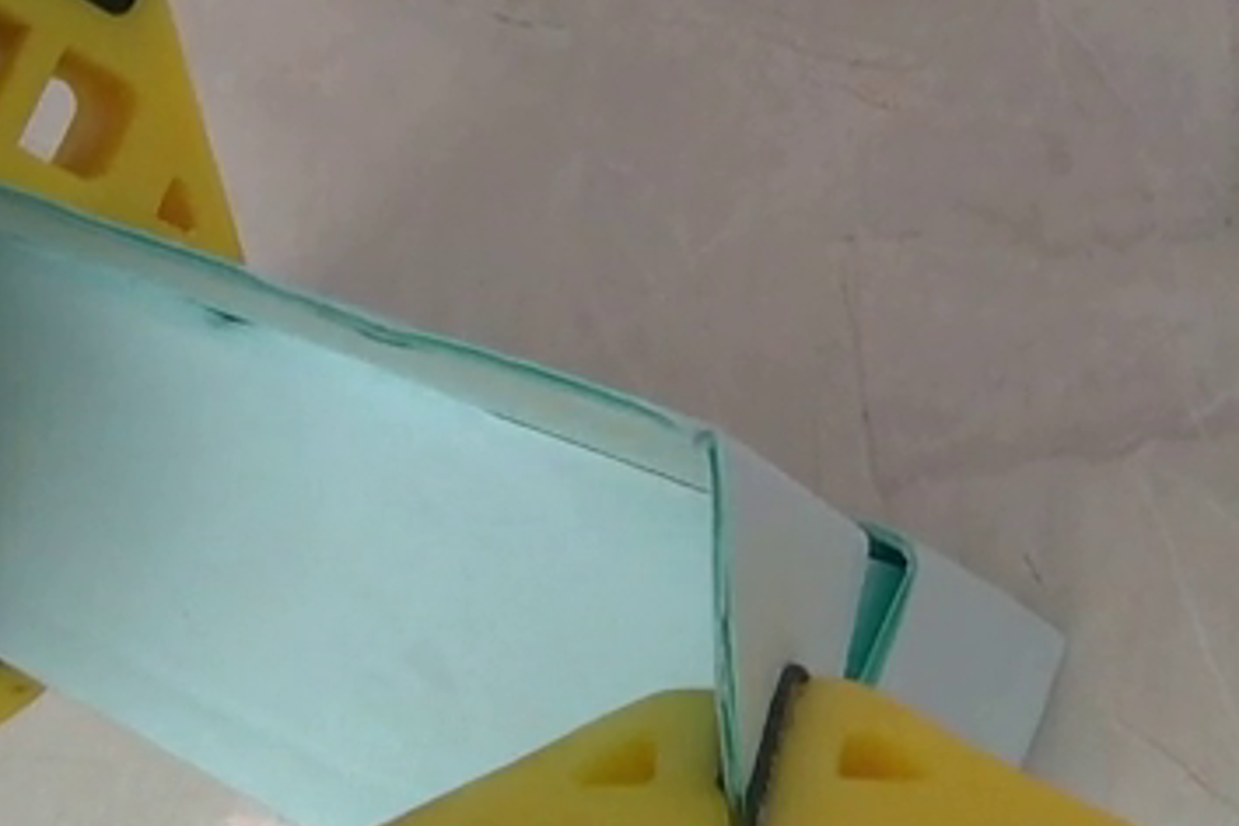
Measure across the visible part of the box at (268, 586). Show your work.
Real span ≈ 4.3 cm
Opposite edges: (206, 774), (360, 313)
Apparent span = sqrt((360 - 206)^2 + (774 - 313)^2) = 486 px
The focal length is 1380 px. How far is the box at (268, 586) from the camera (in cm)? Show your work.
Distance from the camera = focal length * real span / apparent span = 1380 * 4.3 / 486 = 12.2 cm
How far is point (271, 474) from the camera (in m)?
0.12
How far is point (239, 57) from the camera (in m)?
0.28
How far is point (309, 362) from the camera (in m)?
0.12
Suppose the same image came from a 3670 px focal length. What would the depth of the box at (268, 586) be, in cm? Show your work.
Distance from the camera = focal length * real span / apparent span = 3670 * 4.3 / 486 = 32.5 cm
